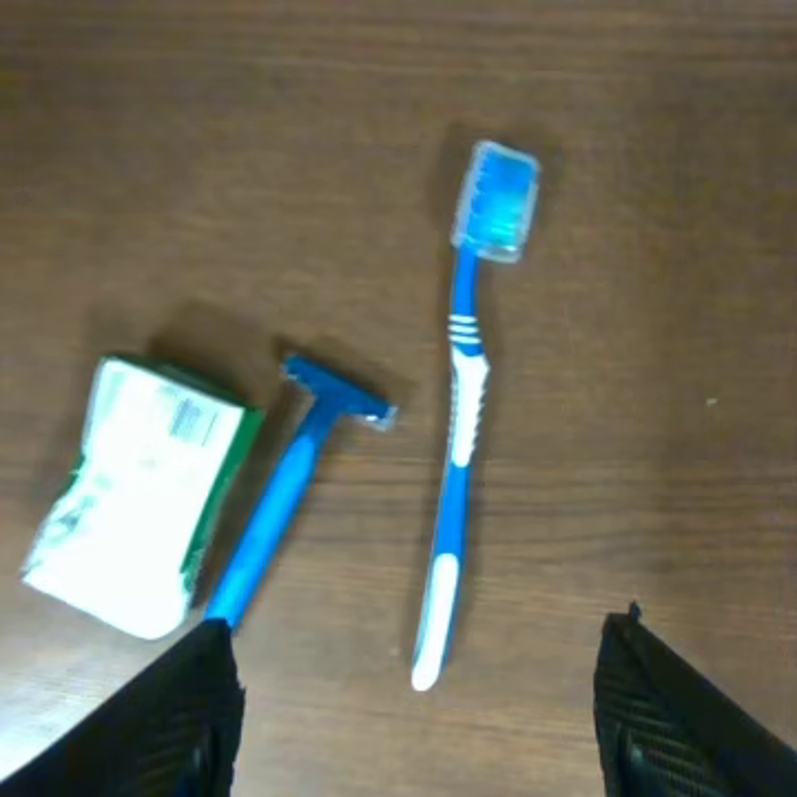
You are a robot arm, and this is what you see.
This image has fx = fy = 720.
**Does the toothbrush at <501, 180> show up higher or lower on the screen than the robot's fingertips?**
The toothbrush at <501, 180> is higher in the image.

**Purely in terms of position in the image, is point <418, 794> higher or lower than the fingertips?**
In the image, point <418, 794> appears lower than the fingertips.

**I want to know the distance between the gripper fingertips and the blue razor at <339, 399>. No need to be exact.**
Something like 6 inches.

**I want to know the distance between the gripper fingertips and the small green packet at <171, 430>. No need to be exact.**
Something like 6 inches.

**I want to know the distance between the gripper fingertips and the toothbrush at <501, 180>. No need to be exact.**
Something like 7 inches.

